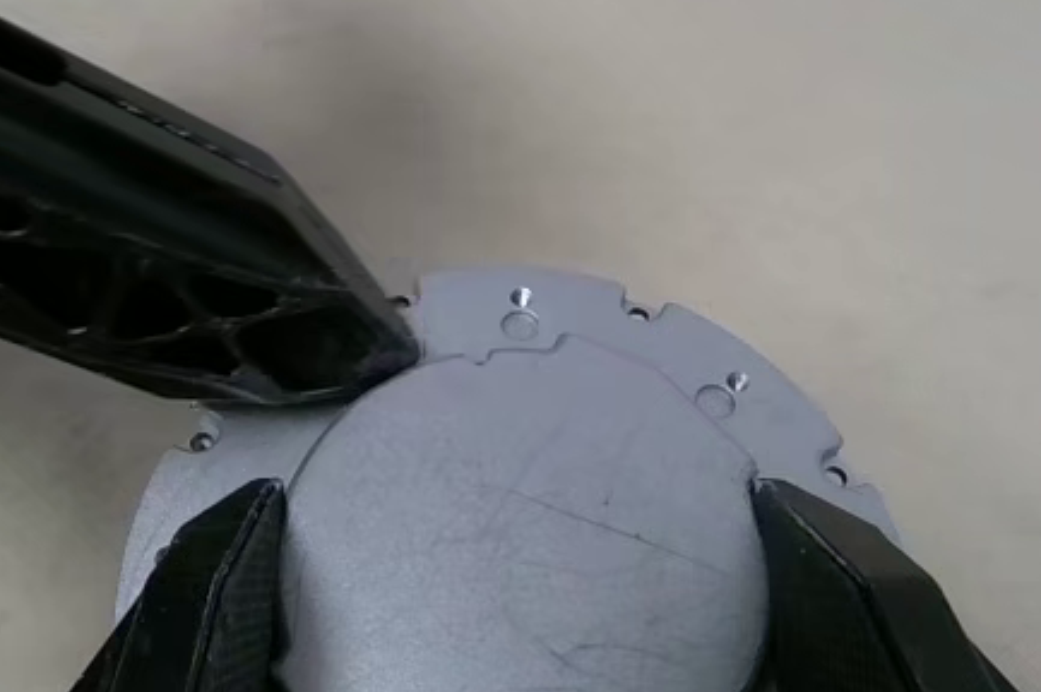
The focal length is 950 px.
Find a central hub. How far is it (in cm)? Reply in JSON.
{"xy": [527, 570], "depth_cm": 9.8}
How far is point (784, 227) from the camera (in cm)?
16.1
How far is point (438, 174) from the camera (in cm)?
16.5
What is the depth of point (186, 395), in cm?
10.9
